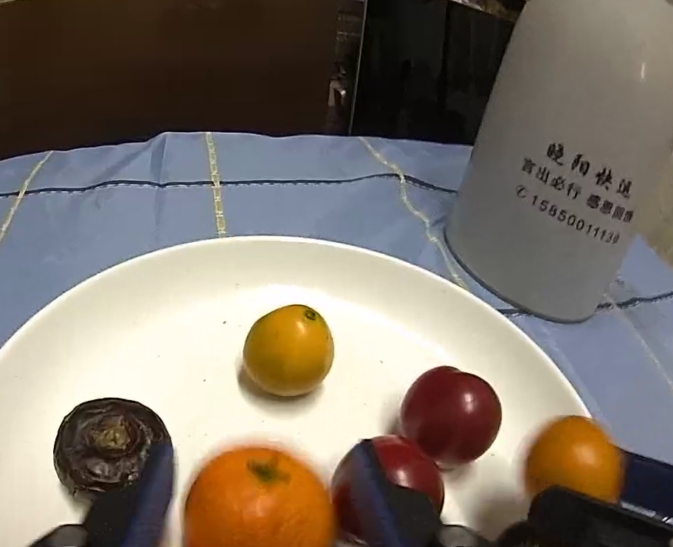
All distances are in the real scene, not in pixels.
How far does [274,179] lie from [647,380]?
1.074ft

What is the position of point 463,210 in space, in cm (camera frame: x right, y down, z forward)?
(9.3, -4.8, 32.3)

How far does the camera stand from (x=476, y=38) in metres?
0.93

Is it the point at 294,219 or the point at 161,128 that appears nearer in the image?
the point at 294,219

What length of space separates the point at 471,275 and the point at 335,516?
0.729 ft

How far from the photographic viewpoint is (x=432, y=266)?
1.019ft

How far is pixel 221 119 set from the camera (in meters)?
0.93

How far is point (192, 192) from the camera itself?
32.6 cm

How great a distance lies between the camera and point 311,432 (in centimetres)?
17.9

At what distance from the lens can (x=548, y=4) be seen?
0.22 metres

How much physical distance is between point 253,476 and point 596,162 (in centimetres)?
24.8

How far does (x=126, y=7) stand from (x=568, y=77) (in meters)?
0.84

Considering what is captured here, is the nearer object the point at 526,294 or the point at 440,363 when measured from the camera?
the point at 440,363

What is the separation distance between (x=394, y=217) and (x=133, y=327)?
0.22 meters

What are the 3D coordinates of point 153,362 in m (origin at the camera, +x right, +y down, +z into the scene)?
(-0.079, 0.038, 0.183)

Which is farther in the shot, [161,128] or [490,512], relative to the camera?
[161,128]

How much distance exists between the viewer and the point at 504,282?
0.30m

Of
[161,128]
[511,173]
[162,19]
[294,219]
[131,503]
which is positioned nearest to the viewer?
[131,503]

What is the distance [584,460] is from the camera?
0.12 metres

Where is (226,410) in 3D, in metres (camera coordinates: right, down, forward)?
(-0.045, 0.057, 0.178)

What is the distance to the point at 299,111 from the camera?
98.6 centimetres

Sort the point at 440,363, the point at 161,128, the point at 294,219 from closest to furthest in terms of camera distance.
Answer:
1. the point at 440,363
2. the point at 294,219
3. the point at 161,128

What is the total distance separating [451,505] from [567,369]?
141 millimetres
